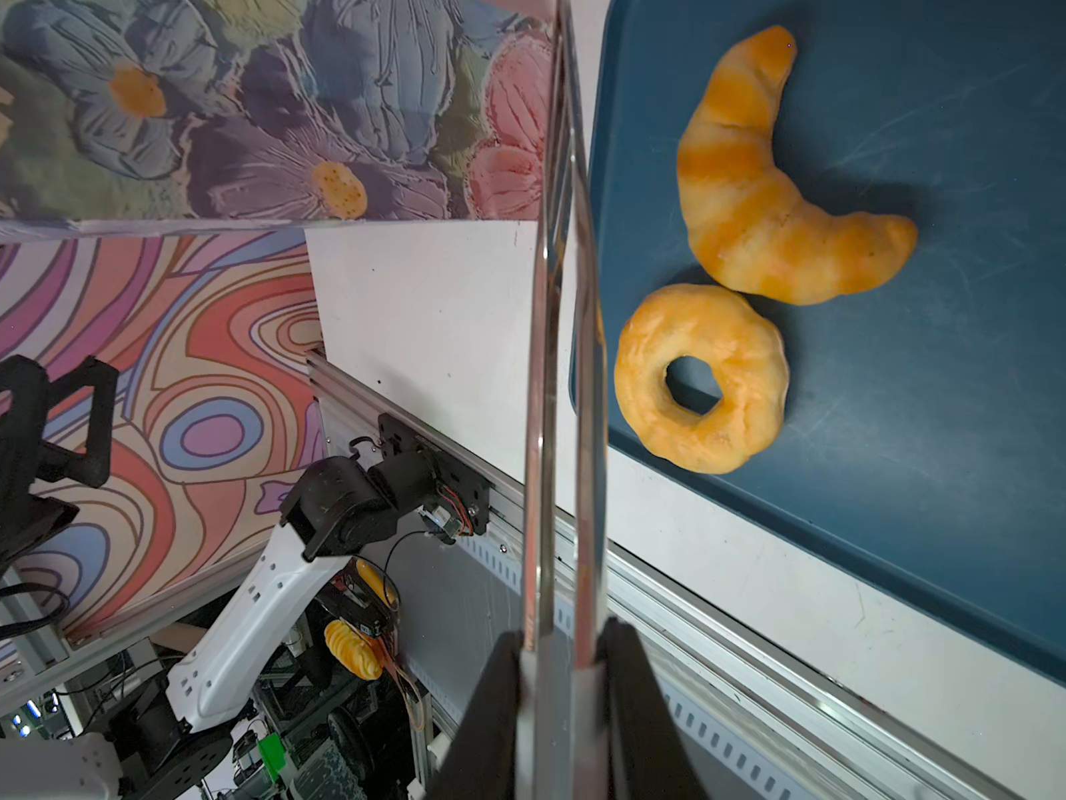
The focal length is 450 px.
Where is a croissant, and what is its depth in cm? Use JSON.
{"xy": [770, 245], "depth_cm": 20.1}
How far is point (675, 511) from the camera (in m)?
0.331
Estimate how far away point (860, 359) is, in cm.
22.4
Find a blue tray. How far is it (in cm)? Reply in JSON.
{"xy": [992, 462], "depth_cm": 20.2}
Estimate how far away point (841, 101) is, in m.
0.202
